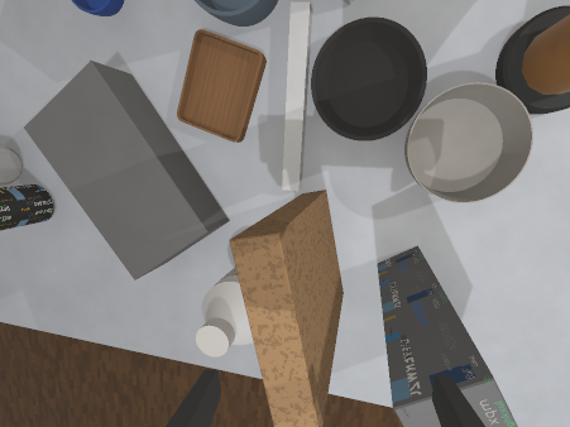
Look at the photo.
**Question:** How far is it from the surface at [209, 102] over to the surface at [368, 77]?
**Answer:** 185 millimetres

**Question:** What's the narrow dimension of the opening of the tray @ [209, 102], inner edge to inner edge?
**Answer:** 77 millimetres

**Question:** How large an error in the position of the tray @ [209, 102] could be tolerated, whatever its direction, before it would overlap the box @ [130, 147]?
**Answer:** 24 millimetres

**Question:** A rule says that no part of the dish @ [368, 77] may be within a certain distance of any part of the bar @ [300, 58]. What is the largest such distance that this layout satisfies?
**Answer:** 9 millimetres

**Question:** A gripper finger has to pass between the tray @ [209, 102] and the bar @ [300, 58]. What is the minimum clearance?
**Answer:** 29 millimetres

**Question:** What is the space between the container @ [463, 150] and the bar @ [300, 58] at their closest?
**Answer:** 110 millimetres

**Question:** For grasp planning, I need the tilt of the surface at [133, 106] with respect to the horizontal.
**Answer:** 90 deg

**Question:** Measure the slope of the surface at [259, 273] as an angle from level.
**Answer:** 0 deg

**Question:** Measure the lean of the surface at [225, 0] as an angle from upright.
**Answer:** 90 deg

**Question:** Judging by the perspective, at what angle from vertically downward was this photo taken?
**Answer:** 18 deg

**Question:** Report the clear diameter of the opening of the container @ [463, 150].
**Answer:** 104 millimetres

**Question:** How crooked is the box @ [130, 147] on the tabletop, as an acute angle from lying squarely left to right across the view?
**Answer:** 56 deg

